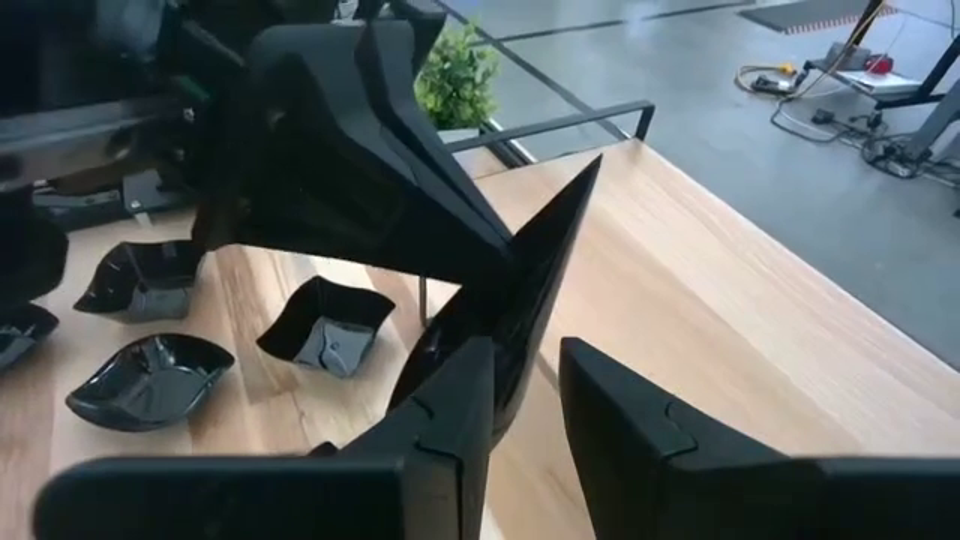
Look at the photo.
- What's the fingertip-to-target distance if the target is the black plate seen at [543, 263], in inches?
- 0.9 inches away.
